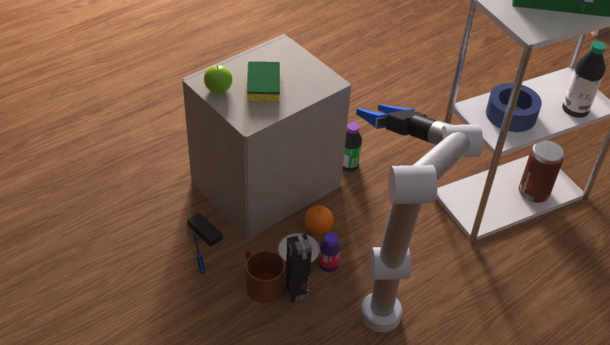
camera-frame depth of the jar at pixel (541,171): 6.3 feet.
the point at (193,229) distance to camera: 6.3 feet.
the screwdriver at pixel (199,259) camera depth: 6.1 feet.
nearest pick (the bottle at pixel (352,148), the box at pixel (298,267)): The box.
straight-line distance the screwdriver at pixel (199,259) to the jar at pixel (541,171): 2.8 feet.
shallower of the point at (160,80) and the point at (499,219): The point at (499,219).
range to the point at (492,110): 5.8 feet.
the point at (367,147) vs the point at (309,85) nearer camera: The point at (309,85).
